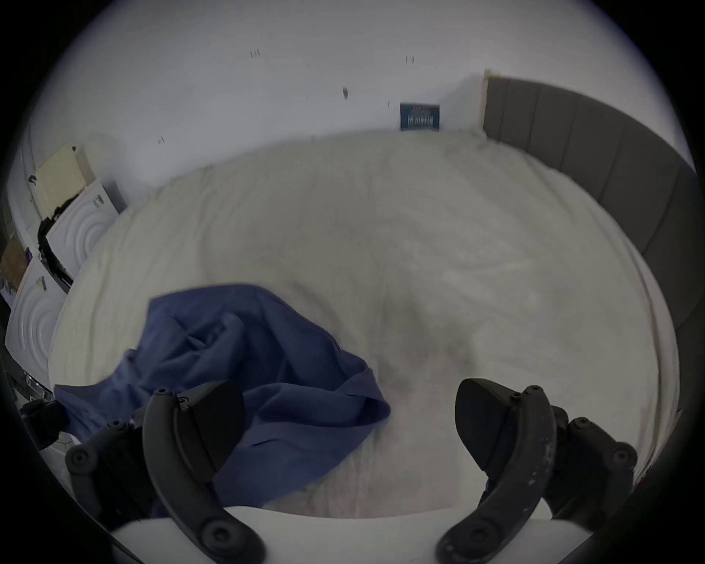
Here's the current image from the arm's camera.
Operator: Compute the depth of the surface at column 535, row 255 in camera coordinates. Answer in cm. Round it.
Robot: 19 centimeters from the camera.
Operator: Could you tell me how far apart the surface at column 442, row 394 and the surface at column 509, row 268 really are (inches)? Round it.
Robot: Around 6 inches, point to point.
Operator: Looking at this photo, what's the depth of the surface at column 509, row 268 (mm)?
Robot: The surface at column 509, row 268 sits about 190 millimeters away.
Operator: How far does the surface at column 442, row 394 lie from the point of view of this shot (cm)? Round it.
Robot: The camera is 13 centimeters from the surface at column 442, row 394.
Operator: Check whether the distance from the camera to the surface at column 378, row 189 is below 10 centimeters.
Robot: no
